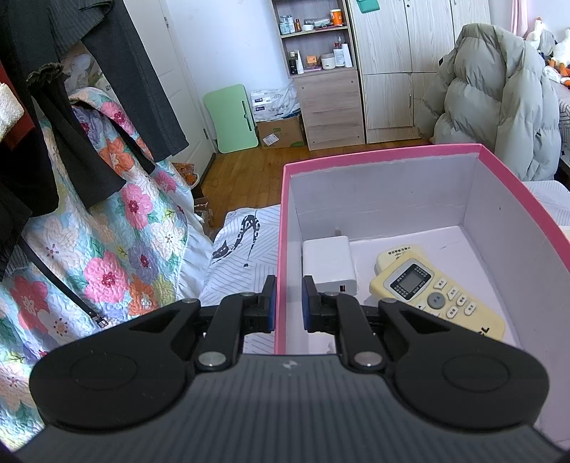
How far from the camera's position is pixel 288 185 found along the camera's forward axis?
0.23 m

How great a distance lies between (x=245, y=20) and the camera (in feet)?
5.21

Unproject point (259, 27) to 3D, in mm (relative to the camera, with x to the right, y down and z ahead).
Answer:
(-194, -1476, 1625)

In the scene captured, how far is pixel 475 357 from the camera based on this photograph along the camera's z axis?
0.05 meters

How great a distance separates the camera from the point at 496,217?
0.656ft

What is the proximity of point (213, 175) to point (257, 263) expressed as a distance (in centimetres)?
194.8

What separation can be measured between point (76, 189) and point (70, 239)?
0.613 ft

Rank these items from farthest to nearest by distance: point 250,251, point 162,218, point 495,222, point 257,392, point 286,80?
point 286,80 → point 162,218 → point 250,251 → point 495,222 → point 257,392

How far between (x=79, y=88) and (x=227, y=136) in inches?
68.44

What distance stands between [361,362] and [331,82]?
1924 millimetres

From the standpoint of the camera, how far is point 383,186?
0.24m

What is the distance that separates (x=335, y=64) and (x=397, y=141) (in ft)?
2.49

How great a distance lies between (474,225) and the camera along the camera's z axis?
24.3cm

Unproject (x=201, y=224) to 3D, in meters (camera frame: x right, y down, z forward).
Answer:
(-0.381, 0.016, 1.164)

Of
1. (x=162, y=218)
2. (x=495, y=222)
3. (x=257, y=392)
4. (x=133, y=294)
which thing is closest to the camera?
(x=257, y=392)

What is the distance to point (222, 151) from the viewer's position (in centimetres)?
239.4

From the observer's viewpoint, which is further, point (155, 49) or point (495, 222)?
point (155, 49)

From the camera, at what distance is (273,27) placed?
1617 mm

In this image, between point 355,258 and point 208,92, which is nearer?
point 355,258

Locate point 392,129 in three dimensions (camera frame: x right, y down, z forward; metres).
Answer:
(0.821, -0.700, 1.832)

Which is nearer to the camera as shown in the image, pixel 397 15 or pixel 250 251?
pixel 250 251

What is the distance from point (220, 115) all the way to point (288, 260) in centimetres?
230.7

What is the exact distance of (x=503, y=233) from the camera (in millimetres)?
190
